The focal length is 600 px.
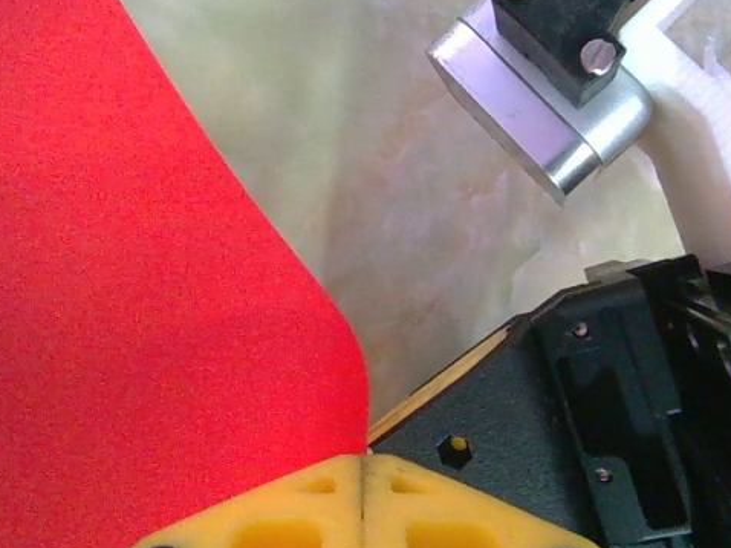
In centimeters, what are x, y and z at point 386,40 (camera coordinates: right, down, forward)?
(0.7, -7.4, 18.8)

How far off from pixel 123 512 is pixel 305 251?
2.89 inches

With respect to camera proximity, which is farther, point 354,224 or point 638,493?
point 354,224

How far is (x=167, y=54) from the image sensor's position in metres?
0.148

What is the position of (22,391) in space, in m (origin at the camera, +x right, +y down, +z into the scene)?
(-0.067, 0.023, 0.116)

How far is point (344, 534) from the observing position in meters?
0.068

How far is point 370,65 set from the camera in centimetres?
18.3

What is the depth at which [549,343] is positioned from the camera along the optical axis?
106 millimetres

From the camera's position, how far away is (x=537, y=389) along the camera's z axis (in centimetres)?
10.3

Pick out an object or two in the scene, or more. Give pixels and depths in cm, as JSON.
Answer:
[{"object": "silver module", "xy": [540, 109], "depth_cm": 10.9}, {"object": "black housing", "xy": [662, 430], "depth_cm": 10.1}]

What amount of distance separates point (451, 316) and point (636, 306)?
0.267ft

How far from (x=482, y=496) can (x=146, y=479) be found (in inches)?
3.11

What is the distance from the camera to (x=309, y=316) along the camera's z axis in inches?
6.00

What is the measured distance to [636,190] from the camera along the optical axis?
245mm

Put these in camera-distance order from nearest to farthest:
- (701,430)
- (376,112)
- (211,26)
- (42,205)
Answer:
(701,430) < (42,205) < (211,26) < (376,112)

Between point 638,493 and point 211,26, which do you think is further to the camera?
point 211,26

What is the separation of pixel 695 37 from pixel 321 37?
0.224m

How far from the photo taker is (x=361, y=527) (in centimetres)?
6.9
